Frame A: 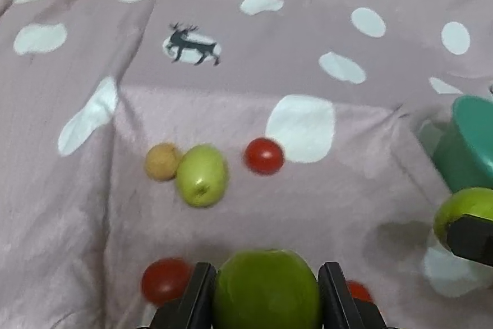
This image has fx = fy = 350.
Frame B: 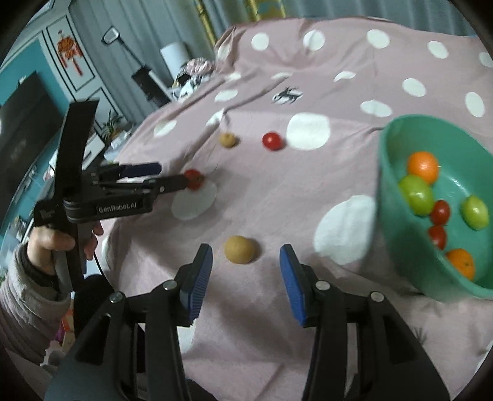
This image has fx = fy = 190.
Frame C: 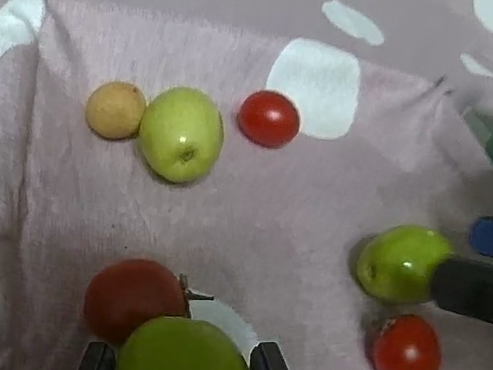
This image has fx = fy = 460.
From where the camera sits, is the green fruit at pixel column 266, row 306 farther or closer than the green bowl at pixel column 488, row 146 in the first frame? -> closer
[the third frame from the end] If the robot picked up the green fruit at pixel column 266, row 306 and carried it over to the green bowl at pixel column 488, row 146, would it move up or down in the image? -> up
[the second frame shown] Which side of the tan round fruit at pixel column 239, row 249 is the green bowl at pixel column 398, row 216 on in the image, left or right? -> right
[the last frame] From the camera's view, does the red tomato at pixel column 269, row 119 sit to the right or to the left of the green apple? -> right
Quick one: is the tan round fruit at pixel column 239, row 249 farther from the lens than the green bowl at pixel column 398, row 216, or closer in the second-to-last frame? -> farther
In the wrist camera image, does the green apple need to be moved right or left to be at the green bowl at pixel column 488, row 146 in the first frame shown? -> right
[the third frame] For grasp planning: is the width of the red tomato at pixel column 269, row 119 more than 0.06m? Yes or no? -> no
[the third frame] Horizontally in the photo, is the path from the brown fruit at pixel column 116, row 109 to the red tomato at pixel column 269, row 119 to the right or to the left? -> right
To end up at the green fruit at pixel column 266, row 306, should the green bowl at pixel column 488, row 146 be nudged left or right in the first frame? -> left
